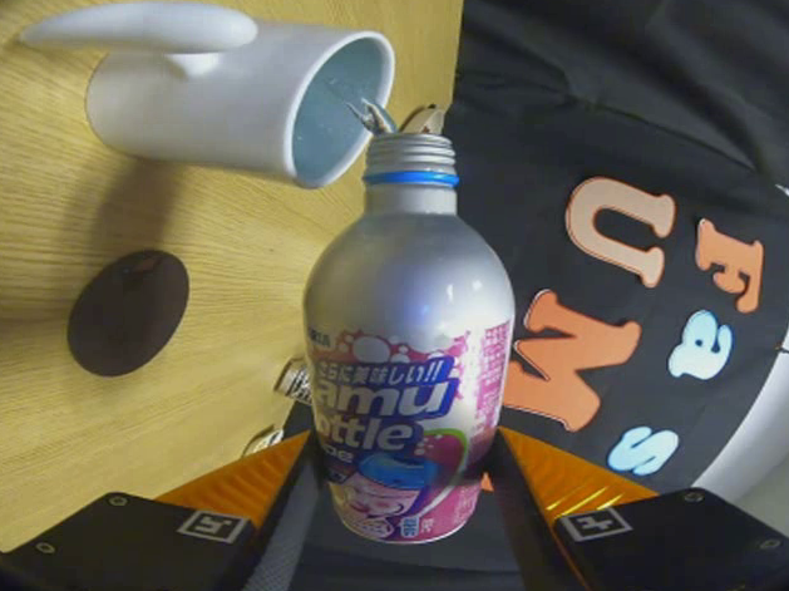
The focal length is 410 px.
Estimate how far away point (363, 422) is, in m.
0.109
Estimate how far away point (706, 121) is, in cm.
65.1
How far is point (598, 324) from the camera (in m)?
0.864
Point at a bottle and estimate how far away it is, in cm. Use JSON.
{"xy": [409, 350], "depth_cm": 10.1}
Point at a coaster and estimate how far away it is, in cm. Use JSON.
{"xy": [128, 314], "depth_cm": 20.6}
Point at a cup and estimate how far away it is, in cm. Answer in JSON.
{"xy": [233, 93], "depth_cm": 10.7}
